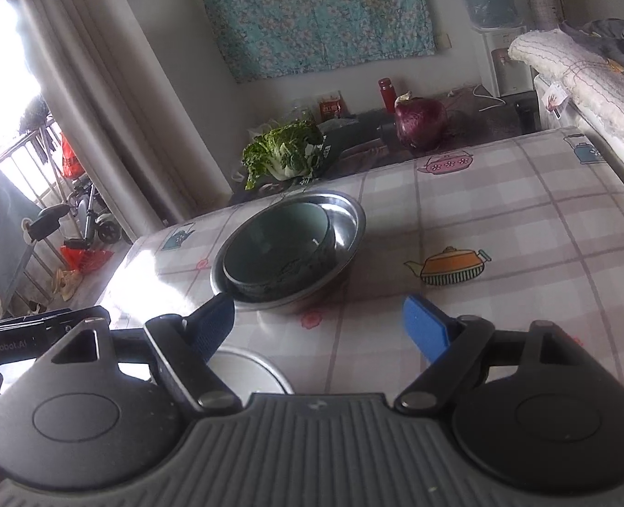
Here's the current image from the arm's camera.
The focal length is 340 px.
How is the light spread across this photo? Bright daylight comes in from the left, while much of the rest of the room is dim.
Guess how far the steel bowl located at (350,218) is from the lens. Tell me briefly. 0.32 m, roughly.
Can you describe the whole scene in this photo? A black gripper with blue-padded fingers reaches toward a table covered in a pale checked cloth, where a green bowl sits inside a larger metal bowl. Leafy greens and a round purple vegetable are beyond the table's far side, near a wall with a patterned teal cloth hanging on it. On the left, a curtain hangs beside a bright opening with a railing, and some bedding is at the right.
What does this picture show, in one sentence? It shows a robotic gripper in front of a cloth-covered table with nested bowls on it, in a room with vegetables in the background.
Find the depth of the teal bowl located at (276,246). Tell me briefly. The camera is 0.35 m from the teal bowl located at (276,246).
